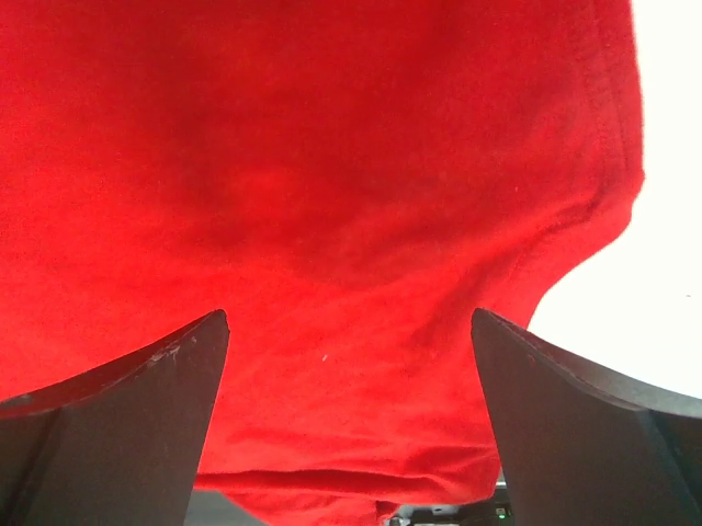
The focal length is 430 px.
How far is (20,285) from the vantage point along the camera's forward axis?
18.0cm

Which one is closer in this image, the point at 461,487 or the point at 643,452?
the point at 643,452

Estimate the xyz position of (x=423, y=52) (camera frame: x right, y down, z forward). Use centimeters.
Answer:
(2.0, -6.1, 12.0)

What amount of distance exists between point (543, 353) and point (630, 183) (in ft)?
0.26

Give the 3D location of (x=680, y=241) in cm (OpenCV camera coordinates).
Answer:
(13.9, -1.2, 17.9)

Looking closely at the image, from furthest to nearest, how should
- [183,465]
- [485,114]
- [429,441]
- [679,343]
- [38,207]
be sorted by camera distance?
[429,441] > [679,343] > [38,207] > [485,114] > [183,465]

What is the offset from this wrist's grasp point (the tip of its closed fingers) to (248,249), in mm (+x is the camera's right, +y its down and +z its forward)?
(-40, -25, 20)

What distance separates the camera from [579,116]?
0.429 feet

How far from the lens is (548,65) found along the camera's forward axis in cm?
12.2

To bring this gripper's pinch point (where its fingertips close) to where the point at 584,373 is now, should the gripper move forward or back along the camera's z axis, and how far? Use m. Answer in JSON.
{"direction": "back", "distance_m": 0.061}

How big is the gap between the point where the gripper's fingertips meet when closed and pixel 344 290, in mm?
37

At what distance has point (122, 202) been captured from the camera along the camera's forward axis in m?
0.15

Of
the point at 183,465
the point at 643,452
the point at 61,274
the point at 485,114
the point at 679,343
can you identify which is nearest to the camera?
the point at 643,452

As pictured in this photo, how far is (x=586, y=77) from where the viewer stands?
0.12m

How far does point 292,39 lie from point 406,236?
0.08m

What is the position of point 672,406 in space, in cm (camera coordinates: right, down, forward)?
(5.0, 2.2, 6.7)

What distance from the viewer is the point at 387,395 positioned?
241 millimetres

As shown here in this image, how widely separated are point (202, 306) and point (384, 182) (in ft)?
0.33

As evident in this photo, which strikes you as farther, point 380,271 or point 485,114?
point 380,271

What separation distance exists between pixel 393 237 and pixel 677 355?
187 millimetres

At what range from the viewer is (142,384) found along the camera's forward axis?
0.09 meters

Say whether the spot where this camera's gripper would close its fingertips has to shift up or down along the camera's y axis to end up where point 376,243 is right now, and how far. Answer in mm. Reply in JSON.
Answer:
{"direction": "up", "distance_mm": 27}

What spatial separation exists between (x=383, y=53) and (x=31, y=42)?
9.8 centimetres

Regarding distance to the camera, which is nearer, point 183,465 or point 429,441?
point 183,465

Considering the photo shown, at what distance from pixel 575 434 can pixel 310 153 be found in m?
0.11

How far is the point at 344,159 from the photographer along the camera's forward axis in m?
0.14

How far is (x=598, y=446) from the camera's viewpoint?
7.4cm
